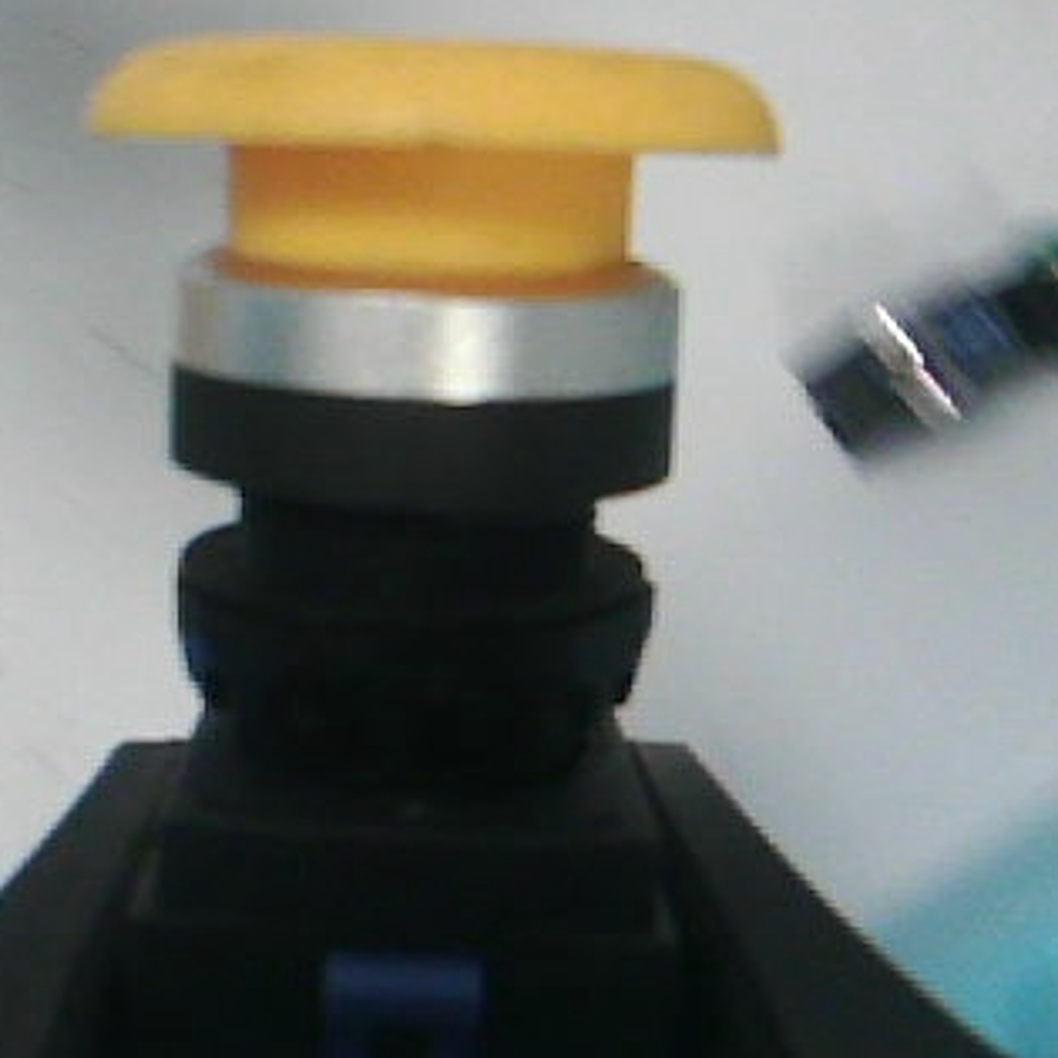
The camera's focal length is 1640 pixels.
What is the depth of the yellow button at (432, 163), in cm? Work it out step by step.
Actual span ≈ 1.3 cm
Edge pixels: (427, 287), (438, 42)
Span in pixels = √((438 - 427)² + (287 - 42)²) = 245 px
Distance = focal length · actual span / span in pixels = 1640 · 1.3 / 245 = 8.7 cm
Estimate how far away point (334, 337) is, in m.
0.087
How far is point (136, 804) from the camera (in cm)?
10.1
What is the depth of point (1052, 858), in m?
0.389
